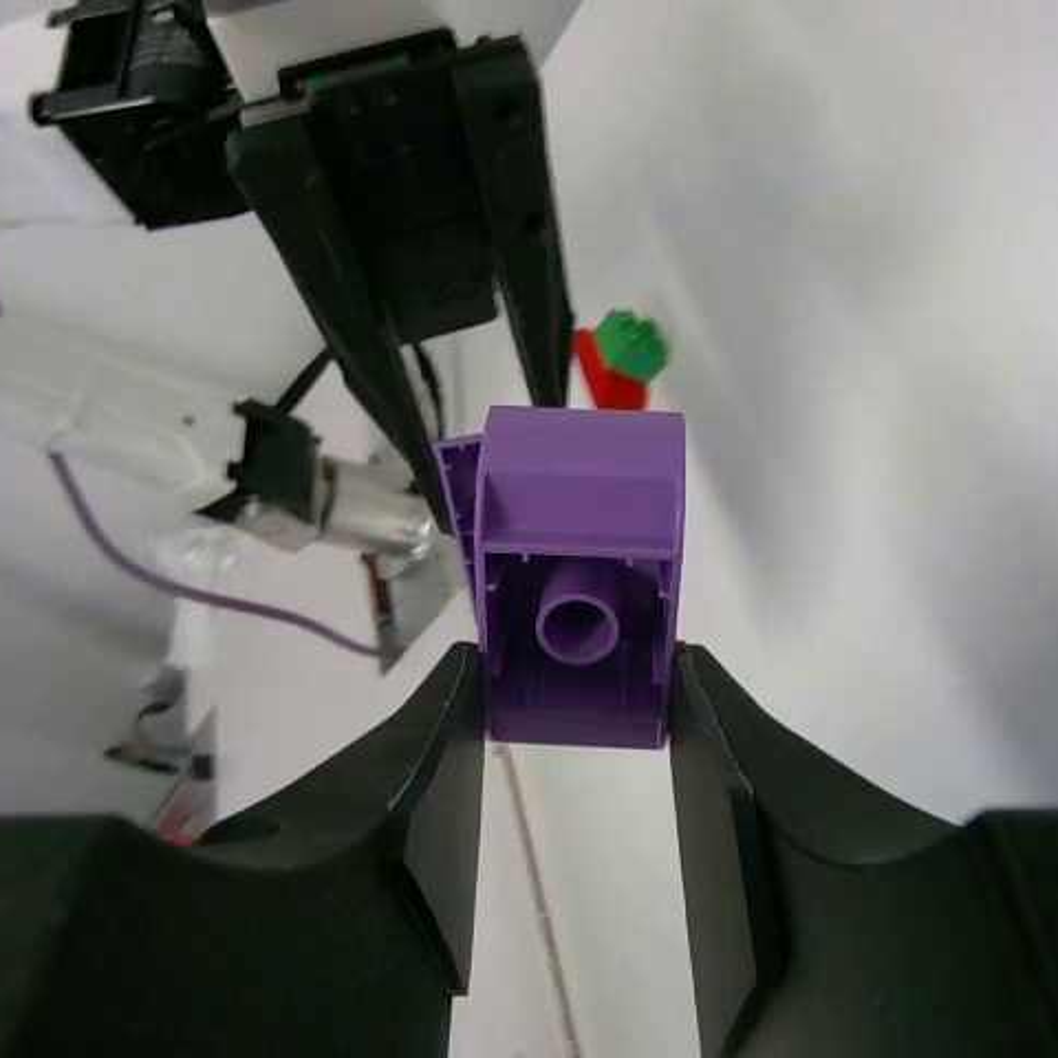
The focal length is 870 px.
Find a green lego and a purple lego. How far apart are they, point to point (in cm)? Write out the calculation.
Green lego: at (631, 340), depth ≈ 47.8 cm
Purple lego: at (567, 497), depth ≈ 12.7 cm
Difference in the image plane ≈ 10.6 cm
Depth difference = 47.8 - 12.7 = 35.1 cm
Straight-line distance = √(difference in the image plane² + depth difference²) = √(10.6² + 35.1²) = 36.7 cm
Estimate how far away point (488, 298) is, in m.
0.297
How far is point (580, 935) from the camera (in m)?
0.456
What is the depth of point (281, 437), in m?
0.587
